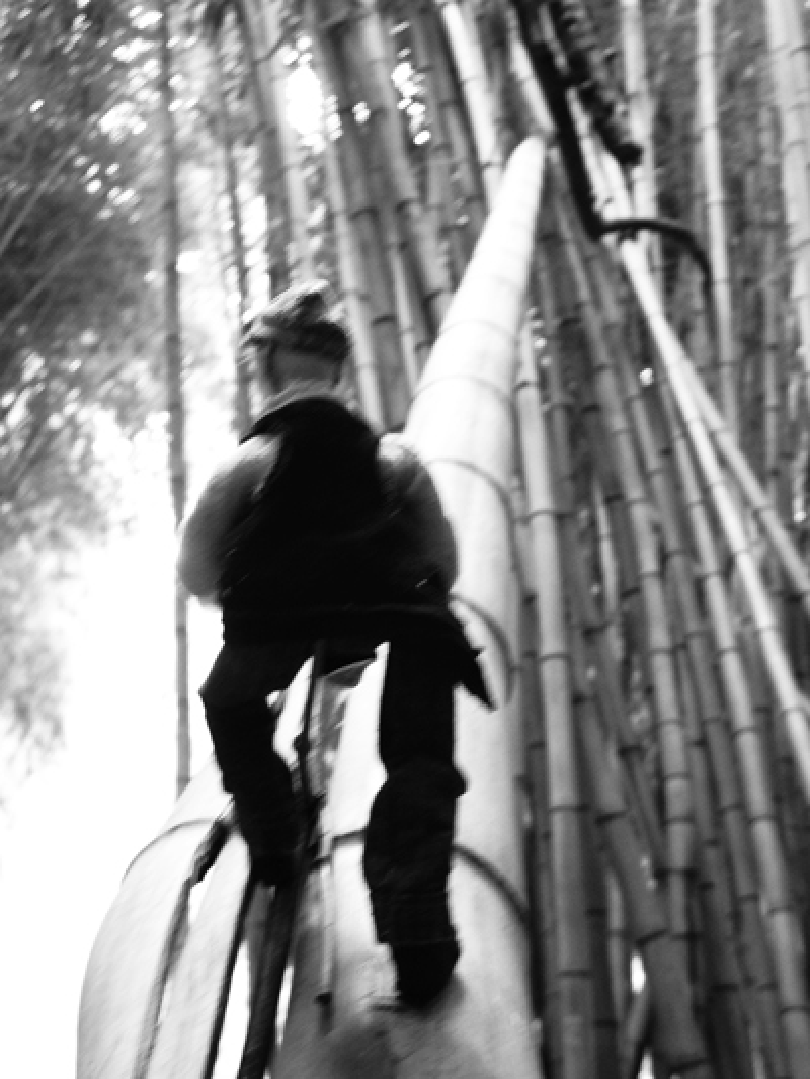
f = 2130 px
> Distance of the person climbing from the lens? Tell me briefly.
It's 4.14 m away.
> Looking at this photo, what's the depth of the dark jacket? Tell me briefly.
The dark jacket sits about 4.13 m away.
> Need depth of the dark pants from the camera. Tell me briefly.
3.98 m or so.
